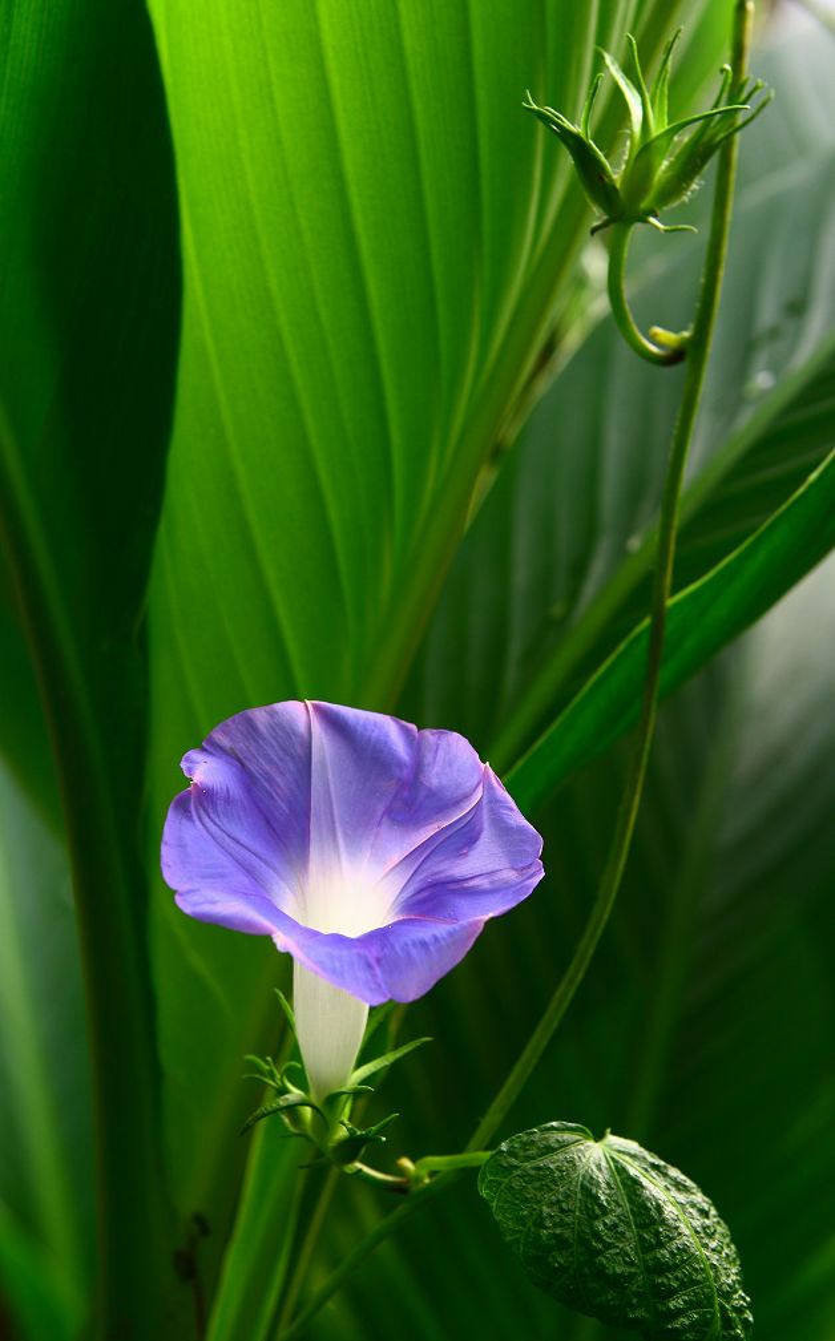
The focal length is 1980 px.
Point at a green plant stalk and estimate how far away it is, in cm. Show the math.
Pixel: (625, 310)
Endpoints: (612, 226), (661, 366)
Size in the image = √((661 - 612)² + (366 - 226)²) = 148 px
Actual size ≈ 1.9 cm
Depth = focal length · actual size / size in the image = 1980 · 1.9 / 148 = 25.4 cm
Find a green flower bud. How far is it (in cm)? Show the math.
Pixel: (650, 141)
Endpoints: (580, 173), (759, 88)
Size in the image = √((759 - 580)² + (173 - 88)²) = 198 px
Actual size ≈ 2.5 cm
Depth = focal length · actual size / size in the image = 1980 · 2.5 / 198 = 25.0 cm
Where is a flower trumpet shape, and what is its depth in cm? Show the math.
Pixel: (345, 857)
Endpoints: (184, 771), (479, 929)
Size in the image = √((479 - 184)² + (929 - 771)²) = 335 px
Actual size ≈ 4.3 cm
Depth = focal length · actual size / size in the image = 1980 · 4.3 / 335 = 25.4 cm
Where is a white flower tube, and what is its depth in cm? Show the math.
Pixel: (326, 1030)
Endpoints: (297, 958), (335, 1087)
Size in the image = √((335 - 297)² + (1087 - 958)²) = 134 px
Actual size ≈ 1.7 cm
Depth = focal length · actual size / size in the image = 1980 · 1.7 / 134 = 25.1 cm
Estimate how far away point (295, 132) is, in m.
0.33
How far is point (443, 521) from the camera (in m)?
0.36
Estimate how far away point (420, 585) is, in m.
0.37
